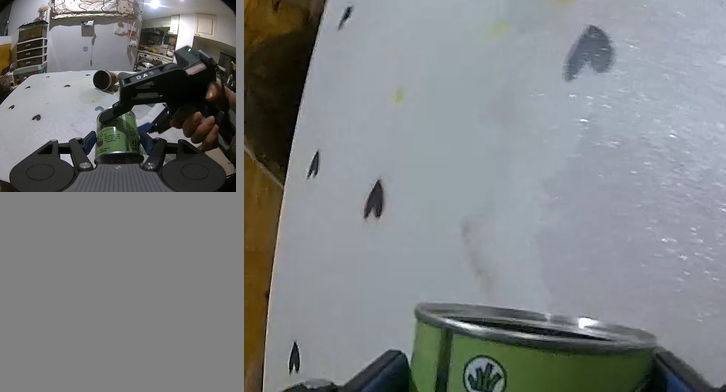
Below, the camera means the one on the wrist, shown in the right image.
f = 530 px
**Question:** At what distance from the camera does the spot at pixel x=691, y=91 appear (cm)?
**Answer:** 17.9 centimeters or so.

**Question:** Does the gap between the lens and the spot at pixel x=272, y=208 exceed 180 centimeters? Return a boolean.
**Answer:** False

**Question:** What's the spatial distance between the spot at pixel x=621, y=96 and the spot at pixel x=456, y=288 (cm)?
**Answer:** ~12.4 centimeters

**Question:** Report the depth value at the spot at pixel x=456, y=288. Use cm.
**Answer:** I'd say 26.0 centimeters.

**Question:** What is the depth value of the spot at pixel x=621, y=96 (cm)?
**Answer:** Approximately 20.6 centimeters.

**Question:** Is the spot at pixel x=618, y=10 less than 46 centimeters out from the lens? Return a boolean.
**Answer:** True

